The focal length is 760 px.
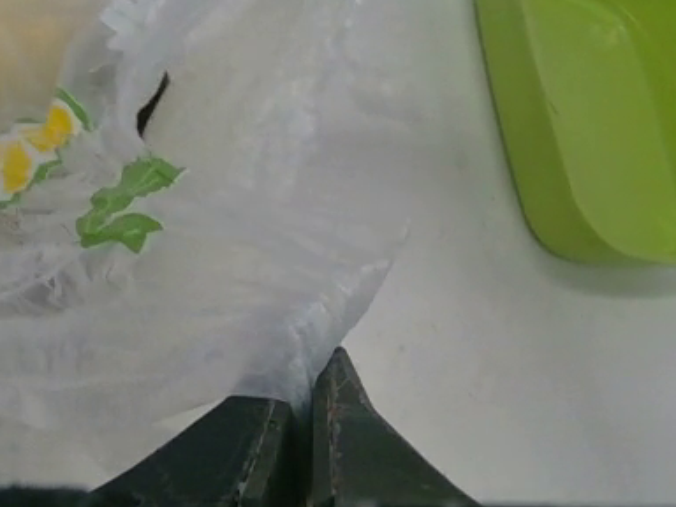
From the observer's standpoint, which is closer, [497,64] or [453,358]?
[453,358]

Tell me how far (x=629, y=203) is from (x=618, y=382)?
19.7 centimetres

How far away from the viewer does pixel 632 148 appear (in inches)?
31.98

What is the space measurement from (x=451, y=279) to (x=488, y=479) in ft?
0.527

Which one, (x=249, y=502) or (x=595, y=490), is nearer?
(x=249, y=502)

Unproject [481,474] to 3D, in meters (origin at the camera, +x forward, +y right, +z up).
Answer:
(0.575, 0.109, -0.168)

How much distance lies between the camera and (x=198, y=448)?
9.0cm

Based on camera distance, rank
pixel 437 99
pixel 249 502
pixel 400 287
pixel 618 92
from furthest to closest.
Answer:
pixel 618 92
pixel 437 99
pixel 400 287
pixel 249 502

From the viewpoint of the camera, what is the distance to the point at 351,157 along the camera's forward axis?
61.1cm

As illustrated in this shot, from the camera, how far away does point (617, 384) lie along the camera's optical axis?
68.5 centimetres

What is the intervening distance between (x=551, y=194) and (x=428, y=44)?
0.598 feet

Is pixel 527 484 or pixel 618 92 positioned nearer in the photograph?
pixel 527 484

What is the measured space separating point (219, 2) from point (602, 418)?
0.604 meters

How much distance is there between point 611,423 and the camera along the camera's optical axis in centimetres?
66.5

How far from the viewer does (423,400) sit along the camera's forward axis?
570mm

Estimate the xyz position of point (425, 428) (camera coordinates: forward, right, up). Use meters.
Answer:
(0.562, 0.065, -0.130)

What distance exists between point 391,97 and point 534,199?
15.1 cm

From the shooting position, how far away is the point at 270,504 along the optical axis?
8.7cm

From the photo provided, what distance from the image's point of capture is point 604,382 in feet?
2.218

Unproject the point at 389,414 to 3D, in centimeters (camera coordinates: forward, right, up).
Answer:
(55.1, 3.8, -11.7)

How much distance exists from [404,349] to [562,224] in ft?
0.583

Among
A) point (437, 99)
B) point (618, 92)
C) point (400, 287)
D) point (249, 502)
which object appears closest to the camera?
point (249, 502)

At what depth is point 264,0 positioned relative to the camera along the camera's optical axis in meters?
0.144
